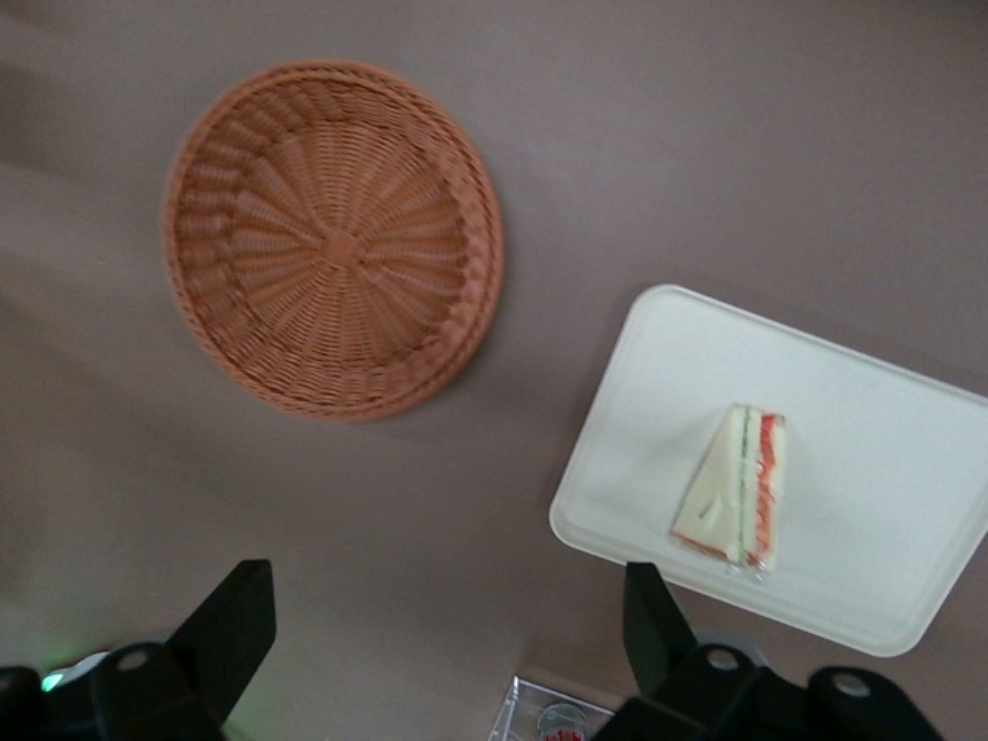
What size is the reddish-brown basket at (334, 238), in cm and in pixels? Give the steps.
Real span ≈ 29.0 cm
Opposite edges: (333, 62), (333, 419)
Span in pixels = 419 - 62 = 357 px
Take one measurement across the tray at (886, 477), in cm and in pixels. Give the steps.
Real span ≈ 26.8 cm
Opposite edges: (737, 606), (832, 343)
Span in pixels = √((832 - 737)² + (606 - 343)²) = 280 px
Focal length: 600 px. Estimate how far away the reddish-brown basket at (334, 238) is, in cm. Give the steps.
Distance = focal length · real span / span in pixels = 600 · 29.0 / 357 = 48.7 cm
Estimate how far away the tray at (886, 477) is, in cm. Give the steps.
Distance = focal length · real span / span in pixels = 600 · 26.8 / 280 = 57.4 cm
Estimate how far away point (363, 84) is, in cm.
46.0
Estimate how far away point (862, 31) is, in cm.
47.2
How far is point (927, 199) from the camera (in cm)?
49.4
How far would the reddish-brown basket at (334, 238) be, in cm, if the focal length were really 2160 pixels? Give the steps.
Distance = focal length · real span / span in pixels = 2160 · 29.0 / 357 = 175.5 cm
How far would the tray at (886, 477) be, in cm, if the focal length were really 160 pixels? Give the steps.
Distance = focal length · real span / span in pixels = 160 · 26.8 / 280 = 15.3 cm
